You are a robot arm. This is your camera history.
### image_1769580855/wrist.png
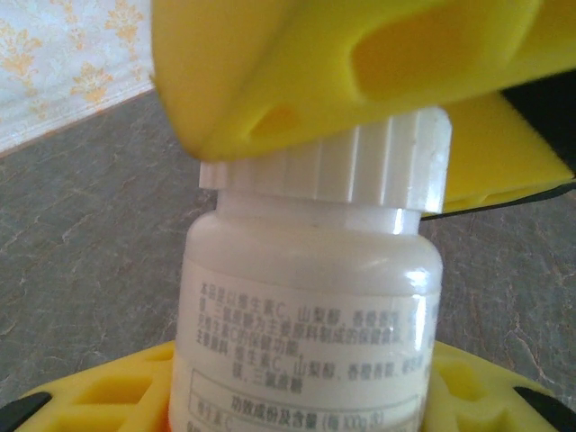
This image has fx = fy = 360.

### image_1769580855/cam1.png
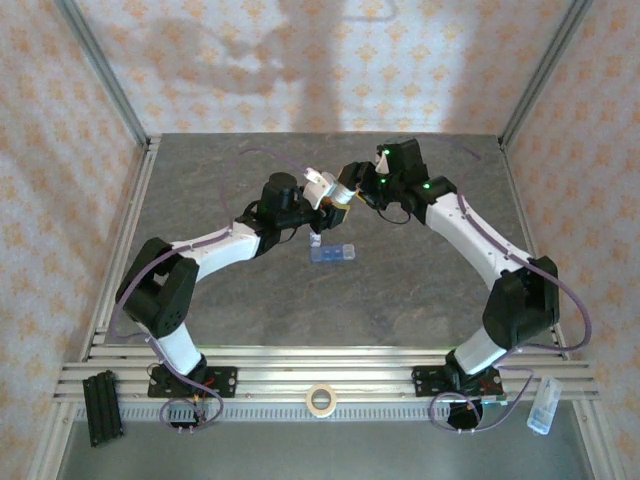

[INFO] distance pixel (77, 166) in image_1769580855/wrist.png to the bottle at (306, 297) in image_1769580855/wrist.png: 0.424 m
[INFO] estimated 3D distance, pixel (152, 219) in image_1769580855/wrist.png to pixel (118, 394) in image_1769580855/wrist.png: 0.303 m
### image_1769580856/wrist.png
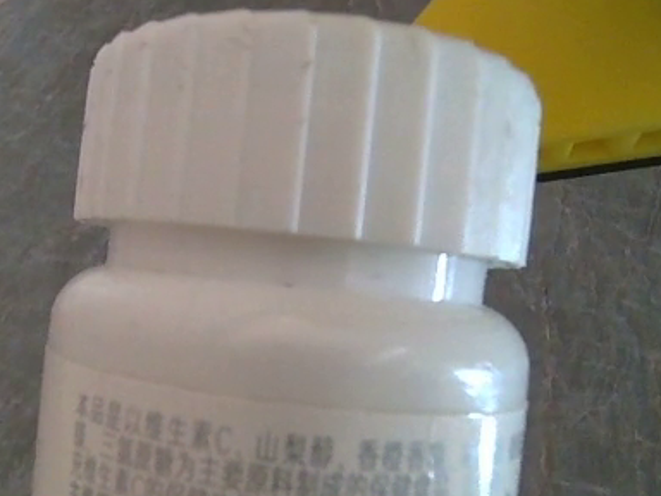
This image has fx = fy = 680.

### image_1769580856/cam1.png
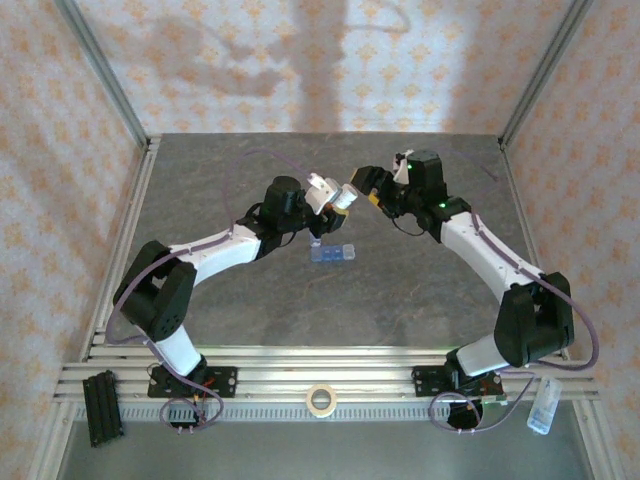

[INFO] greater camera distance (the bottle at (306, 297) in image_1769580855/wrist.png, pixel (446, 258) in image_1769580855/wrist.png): pixel (446, 258) in image_1769580855/wrist.png
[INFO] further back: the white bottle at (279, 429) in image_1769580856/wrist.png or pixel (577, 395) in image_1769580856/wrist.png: pixel (577, 395) in image_1769580856/wrist.png
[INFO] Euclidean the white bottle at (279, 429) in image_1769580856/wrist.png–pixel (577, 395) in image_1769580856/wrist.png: 0.296 m
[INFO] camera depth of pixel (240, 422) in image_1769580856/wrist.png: 0.049 m
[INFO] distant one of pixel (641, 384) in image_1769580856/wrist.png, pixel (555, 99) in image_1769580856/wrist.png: pixel (641, 384) in image_1769580856/wrist.png
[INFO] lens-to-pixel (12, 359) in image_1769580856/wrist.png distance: 0.288 m
